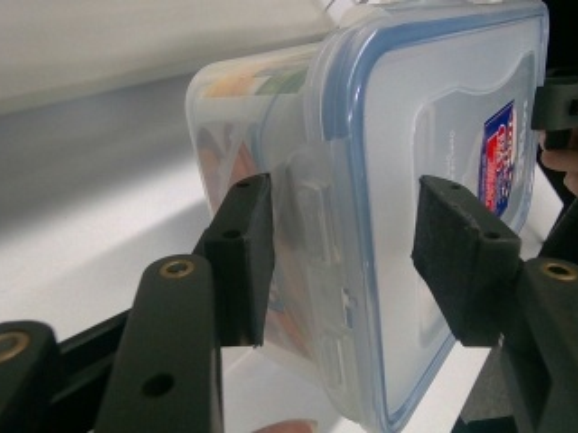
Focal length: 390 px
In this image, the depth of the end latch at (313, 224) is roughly eleven centimetres.
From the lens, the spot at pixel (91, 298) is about seventeen centimetres away.
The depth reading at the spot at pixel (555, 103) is twenty centimetres.
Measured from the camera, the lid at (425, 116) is thirteen centimetres away.
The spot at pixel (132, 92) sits twenty-one centimetres from the camera.
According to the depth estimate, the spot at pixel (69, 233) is seventeen centimetres from the camera.
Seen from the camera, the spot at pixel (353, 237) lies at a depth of ten centimetres.
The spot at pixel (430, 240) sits ten centimetres from the camera.
